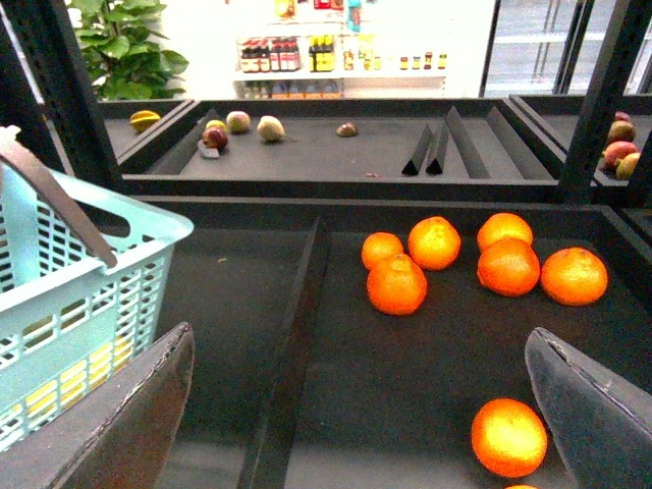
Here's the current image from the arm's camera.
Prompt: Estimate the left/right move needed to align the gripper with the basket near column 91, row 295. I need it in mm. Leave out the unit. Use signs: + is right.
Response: -198

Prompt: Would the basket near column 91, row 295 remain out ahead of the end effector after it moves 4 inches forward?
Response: yes

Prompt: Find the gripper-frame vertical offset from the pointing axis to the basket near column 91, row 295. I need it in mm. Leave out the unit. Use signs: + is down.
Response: 126

